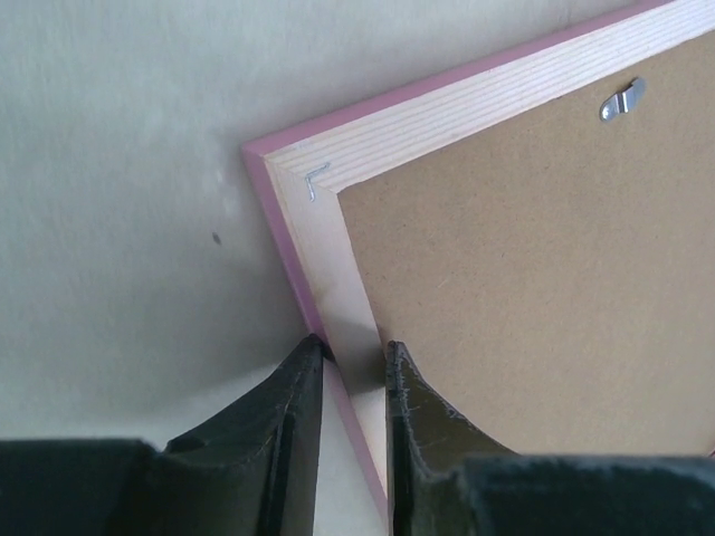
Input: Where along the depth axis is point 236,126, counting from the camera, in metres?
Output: Approximately 0.120 metres.
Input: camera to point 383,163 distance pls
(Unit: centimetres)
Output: Around 13.1 centimetres.
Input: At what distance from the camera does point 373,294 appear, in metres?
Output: Roughly 0.144 metres.
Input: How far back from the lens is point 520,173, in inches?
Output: 6.1 inches.
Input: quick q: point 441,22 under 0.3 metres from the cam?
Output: Yes
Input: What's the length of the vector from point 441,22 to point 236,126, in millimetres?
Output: It comes to 66 millimetres.
